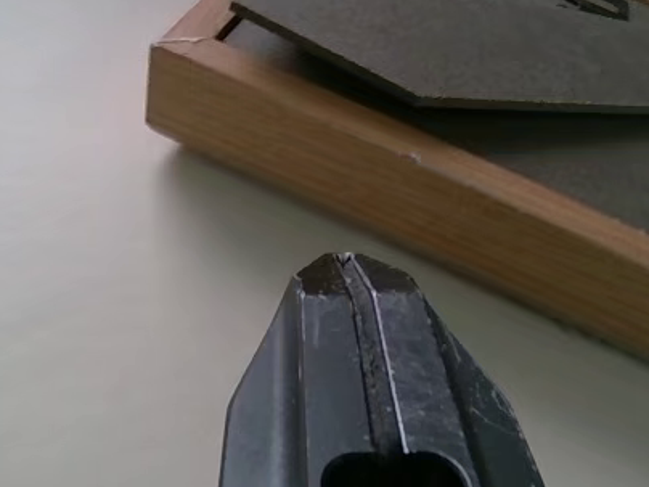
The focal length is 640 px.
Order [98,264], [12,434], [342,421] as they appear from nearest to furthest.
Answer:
[342,421], [12,434], [98,264]

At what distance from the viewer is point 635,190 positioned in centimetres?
13.4

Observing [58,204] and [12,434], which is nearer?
[12,434]

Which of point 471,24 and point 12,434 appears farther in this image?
point 471,24

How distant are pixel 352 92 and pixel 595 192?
5.3 cm

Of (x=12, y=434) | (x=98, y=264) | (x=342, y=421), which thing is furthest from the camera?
(x=98, y=264)

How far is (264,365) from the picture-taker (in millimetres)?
71

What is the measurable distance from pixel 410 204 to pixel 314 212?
0.02 m

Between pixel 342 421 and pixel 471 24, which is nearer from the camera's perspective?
pixel 342 421

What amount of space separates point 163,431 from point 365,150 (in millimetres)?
63

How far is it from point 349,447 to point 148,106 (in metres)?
0.10

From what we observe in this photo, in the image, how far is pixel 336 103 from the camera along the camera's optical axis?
12.4 centimetres

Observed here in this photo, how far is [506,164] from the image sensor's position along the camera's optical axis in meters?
0.13

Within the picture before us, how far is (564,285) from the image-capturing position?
131 millimetres

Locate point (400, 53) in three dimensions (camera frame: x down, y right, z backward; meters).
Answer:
(-0.036, 0.014, -0.121)

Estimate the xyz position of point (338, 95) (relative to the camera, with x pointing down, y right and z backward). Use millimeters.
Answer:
(-29, 3, -126)

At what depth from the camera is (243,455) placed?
61mm

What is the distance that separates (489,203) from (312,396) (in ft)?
0.24

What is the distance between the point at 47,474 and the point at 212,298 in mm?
43

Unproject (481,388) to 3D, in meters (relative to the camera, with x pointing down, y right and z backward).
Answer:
(0.015, 0.016, -0.067)

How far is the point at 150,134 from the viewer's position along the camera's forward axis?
14.7cm

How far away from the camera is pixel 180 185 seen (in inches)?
5.49

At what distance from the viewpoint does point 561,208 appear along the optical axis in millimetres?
125
